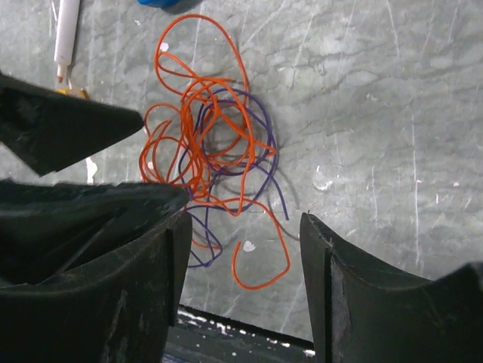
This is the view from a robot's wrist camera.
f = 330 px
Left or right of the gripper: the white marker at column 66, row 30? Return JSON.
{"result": "left"}

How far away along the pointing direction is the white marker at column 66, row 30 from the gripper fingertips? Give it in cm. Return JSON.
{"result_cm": 18.4}

